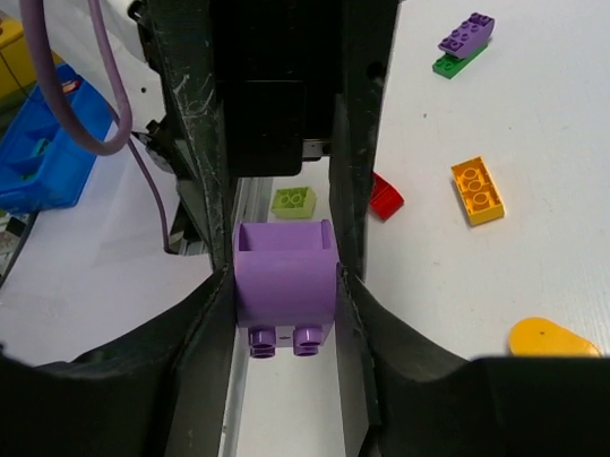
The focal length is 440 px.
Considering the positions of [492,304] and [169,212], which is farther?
[169,212]

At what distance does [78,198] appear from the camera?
31.82 inches

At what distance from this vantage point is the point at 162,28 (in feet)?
0.498

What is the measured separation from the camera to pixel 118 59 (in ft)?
1.458

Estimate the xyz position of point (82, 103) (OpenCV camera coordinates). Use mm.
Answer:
(-422, -237, 833)

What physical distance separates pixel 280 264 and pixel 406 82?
19.82 inches

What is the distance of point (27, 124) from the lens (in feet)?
2.961

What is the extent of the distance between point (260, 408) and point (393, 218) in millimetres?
238

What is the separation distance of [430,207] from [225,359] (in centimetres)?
38.4

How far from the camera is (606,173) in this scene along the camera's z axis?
0.399m

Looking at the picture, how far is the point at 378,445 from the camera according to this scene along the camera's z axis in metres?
0.067

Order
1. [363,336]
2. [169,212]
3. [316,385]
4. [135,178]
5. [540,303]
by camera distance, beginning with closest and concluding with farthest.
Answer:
[363,336], [540,303], [316,385], [169,212], [135,178]

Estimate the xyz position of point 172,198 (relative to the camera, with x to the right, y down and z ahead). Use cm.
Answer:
(-20.2, -4.6, 67.8)

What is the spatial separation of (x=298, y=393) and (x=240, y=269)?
32.4 cm

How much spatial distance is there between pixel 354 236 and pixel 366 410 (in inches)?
3.59

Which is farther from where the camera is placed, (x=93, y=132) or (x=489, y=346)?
(x=93, y=132)

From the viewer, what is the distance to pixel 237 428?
0.438 meters

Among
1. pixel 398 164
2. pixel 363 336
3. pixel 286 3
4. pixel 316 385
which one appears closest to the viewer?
pixel 363 336

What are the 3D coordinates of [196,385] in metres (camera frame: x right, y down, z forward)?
(-0.022, 0.031, 0.088)

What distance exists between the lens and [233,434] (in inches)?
17.19

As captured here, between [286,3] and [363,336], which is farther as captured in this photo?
[286,3]

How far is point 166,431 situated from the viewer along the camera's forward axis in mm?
69

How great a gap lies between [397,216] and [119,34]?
1.022ft
